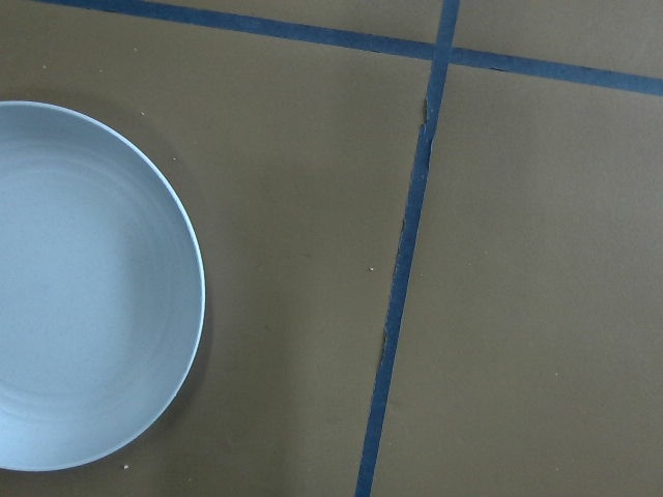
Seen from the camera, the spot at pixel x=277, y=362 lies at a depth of 0.316 meters.
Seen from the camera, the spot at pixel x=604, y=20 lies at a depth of 0.293 meters.
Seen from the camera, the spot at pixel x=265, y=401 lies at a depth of 0.319 meters.
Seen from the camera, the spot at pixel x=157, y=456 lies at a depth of 0.324 meters.
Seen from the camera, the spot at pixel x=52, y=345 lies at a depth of 0.315 meters.
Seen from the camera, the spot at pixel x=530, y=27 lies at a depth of 0.295 meters.
